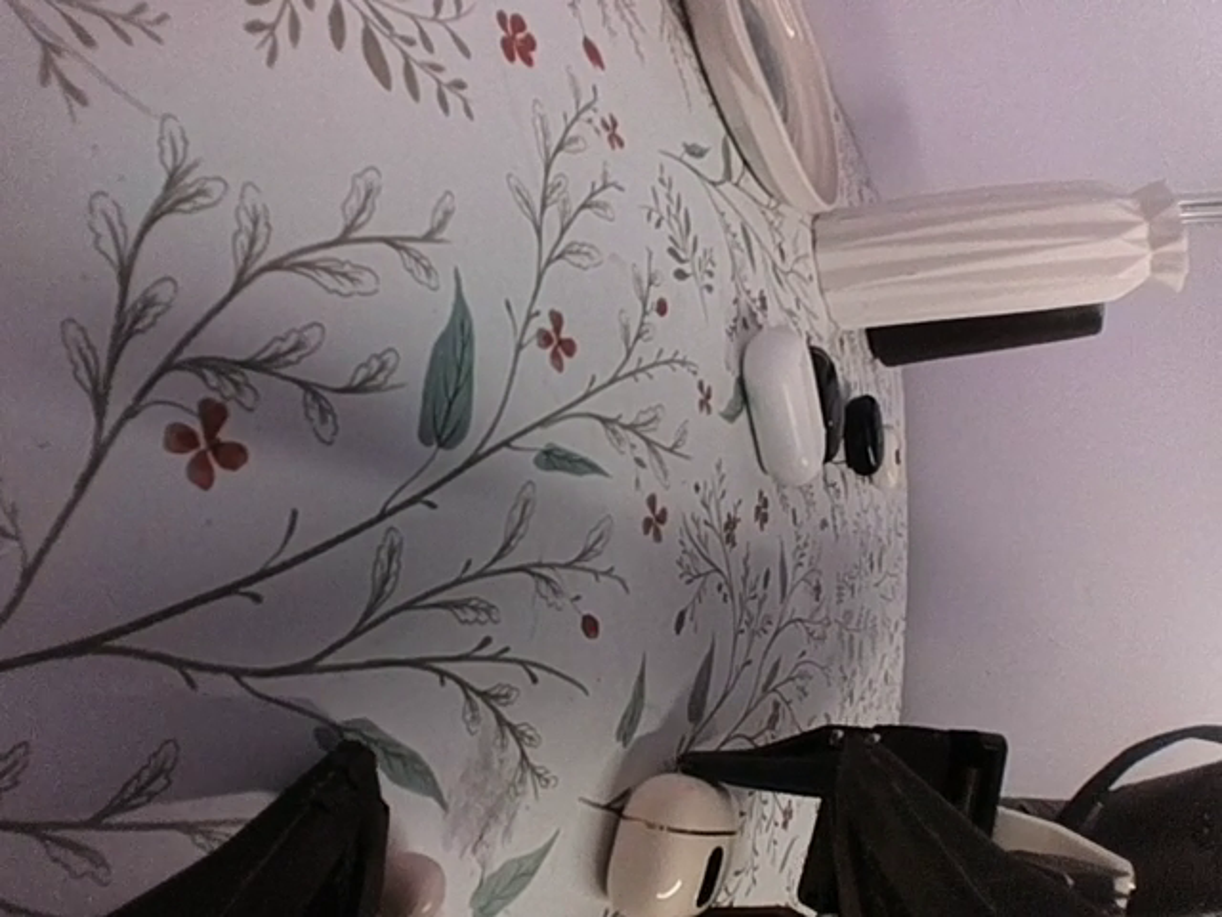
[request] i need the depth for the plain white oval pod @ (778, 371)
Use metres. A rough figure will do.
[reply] 0.24 metres
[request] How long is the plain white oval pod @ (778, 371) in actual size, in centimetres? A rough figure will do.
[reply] 6 centimetres
